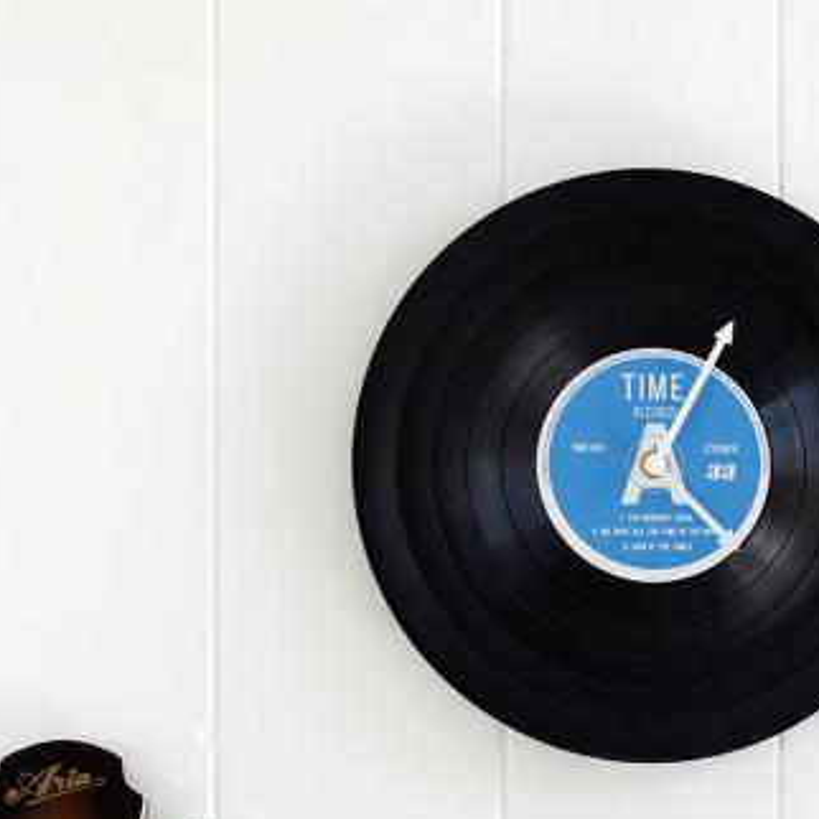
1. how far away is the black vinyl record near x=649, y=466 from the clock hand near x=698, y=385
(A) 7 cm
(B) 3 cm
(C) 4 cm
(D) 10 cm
C
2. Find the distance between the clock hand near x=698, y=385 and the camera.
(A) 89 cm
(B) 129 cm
A
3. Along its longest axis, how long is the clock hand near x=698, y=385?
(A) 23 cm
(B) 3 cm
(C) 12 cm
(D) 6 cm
D
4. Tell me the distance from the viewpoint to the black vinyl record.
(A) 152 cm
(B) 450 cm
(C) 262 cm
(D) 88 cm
D
